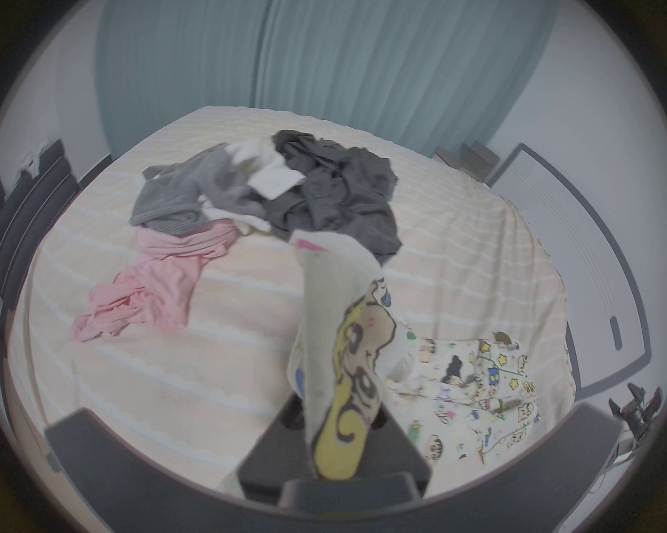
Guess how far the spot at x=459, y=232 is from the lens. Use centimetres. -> about 48.6 centimetres
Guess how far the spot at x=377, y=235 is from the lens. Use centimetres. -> about 29.2 centimetres
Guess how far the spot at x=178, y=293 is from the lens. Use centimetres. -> about 18.3 centimetres
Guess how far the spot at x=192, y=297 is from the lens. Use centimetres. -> about 20.3 centimetres
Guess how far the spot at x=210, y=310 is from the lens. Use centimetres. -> about 20.4 centimetres
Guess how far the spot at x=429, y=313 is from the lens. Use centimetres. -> about 28.9 centimetres
